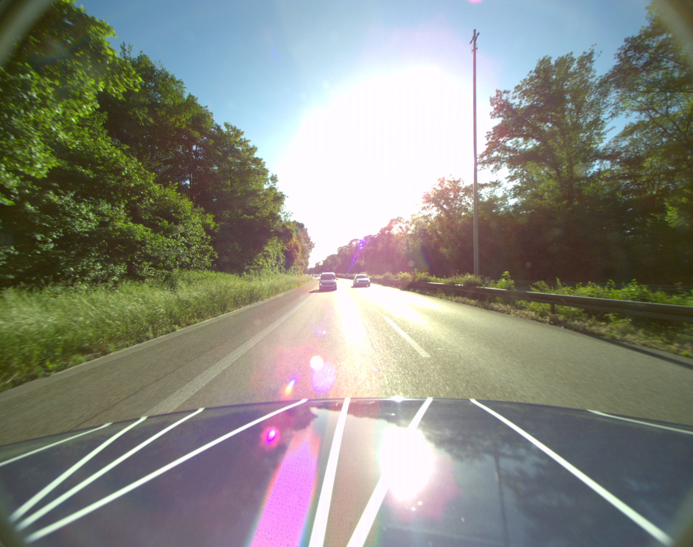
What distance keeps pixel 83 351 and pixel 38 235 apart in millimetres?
4769

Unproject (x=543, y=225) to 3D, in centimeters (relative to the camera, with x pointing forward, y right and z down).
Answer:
(2650, 2133, -552)

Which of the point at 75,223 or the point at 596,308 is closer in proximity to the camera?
the point at 596,308

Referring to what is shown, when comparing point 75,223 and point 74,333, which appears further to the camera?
point 75,223

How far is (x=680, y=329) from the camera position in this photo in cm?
442

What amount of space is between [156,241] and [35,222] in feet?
11.5

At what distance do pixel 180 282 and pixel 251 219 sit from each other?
12.5 metres

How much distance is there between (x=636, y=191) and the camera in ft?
102

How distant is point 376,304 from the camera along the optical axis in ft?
43.6

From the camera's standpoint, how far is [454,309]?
10488 millimetres

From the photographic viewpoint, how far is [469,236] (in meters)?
41.7

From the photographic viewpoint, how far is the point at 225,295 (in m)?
11.7

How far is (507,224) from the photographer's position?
103 ft

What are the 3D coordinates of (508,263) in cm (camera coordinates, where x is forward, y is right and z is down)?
(3364, 2225, -173)

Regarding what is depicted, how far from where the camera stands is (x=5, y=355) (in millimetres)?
3845

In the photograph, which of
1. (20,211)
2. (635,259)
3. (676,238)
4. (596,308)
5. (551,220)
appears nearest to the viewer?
(596,308)

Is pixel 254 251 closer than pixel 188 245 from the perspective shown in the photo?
No

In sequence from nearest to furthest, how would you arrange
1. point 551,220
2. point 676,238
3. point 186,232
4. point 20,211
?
point 20,211
point 186,232
point 676,238
point 551,220

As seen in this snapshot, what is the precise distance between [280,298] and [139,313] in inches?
438

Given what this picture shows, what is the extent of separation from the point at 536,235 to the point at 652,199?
29.3 ft

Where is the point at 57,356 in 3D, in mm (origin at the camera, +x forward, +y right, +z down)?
(4511, -5390, 1494)

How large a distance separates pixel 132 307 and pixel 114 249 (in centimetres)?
484

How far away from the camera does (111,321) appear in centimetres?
616
